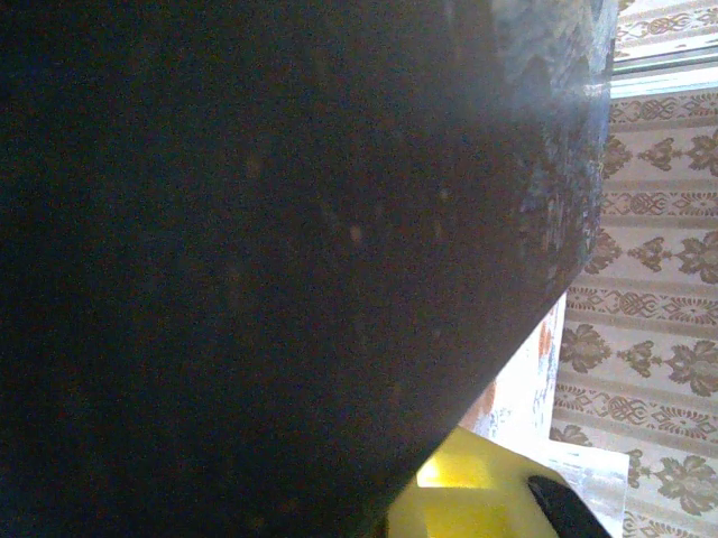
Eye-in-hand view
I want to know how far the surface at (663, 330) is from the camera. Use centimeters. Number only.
56.3

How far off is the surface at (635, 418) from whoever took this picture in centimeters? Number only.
56.1

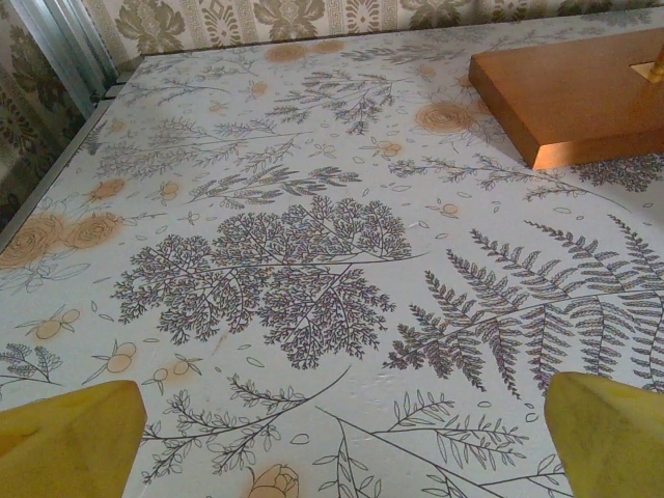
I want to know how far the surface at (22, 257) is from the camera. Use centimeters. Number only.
23.5

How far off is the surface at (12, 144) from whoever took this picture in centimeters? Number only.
34.5

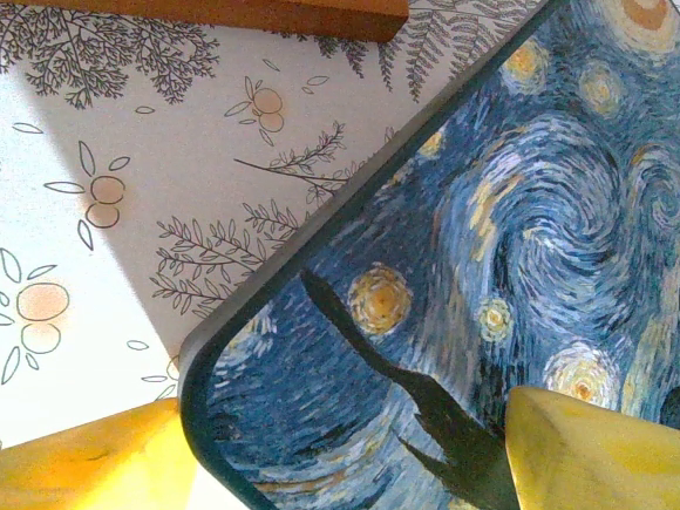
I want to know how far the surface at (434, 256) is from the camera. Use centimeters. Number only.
9.0

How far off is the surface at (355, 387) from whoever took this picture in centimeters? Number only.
8.2

